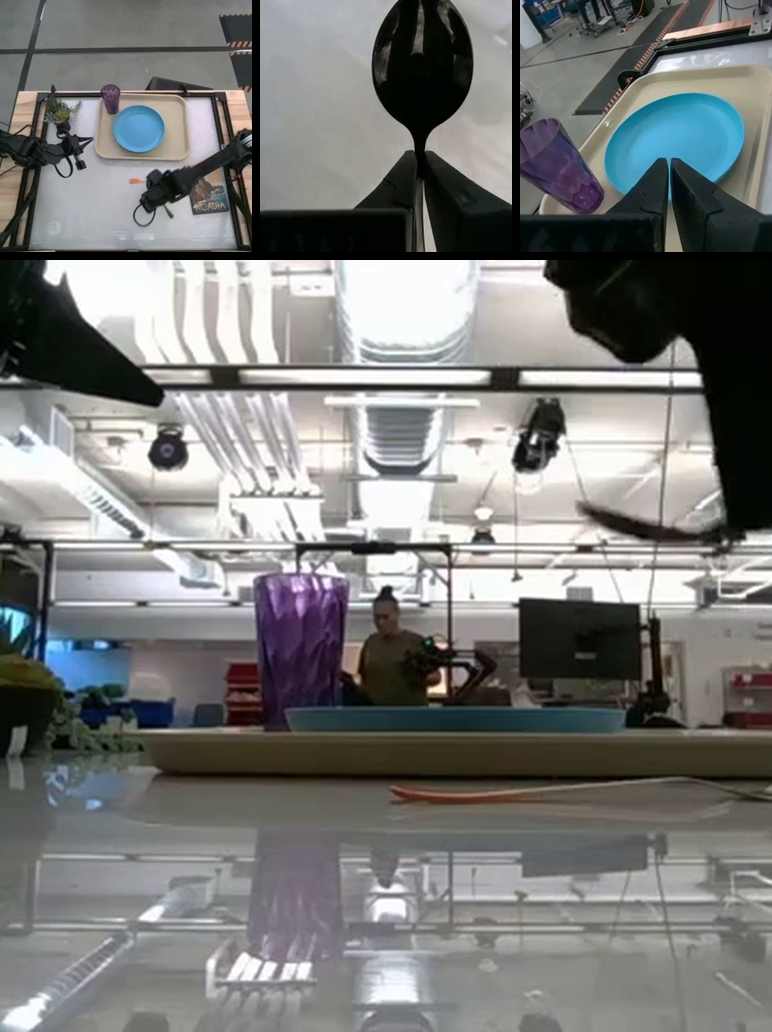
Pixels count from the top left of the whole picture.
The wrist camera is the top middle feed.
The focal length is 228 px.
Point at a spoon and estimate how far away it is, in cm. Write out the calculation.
Location: (422, 67)
Edges: (374, 86), (469, 86)
Size in the image = 469 - 374 = 95 px
Physical size: about 3.9 cm
Depth = focal length * physical size / size in the image = 228 * 3.9 / 95 = 9.4 cm
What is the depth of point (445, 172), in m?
0.081
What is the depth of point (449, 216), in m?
0.067
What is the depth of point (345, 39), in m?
0.185
